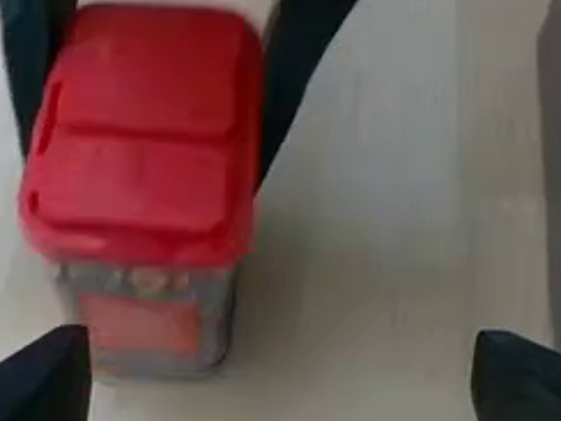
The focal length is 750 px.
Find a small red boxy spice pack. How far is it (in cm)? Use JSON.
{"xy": [145, 143], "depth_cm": 15.5}
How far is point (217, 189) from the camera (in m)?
0.149
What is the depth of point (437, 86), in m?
0.275
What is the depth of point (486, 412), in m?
0.101
